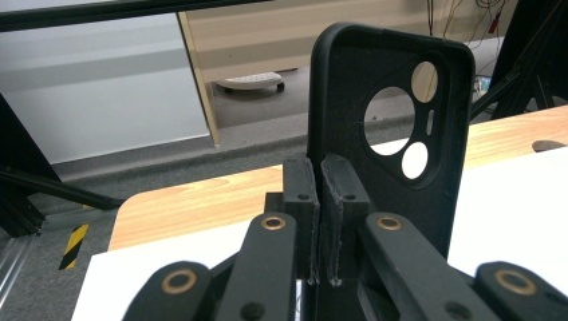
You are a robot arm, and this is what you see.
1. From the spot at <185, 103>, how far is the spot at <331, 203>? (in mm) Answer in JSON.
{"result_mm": 1302}
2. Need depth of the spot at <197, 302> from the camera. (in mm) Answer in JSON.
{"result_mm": 50}
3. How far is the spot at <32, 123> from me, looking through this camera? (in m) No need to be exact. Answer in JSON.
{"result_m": 1.17}
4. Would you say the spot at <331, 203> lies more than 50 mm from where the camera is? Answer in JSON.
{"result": true}
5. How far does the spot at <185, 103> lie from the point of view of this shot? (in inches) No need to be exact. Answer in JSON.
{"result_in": 50}
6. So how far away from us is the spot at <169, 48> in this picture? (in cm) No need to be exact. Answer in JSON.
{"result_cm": 112}
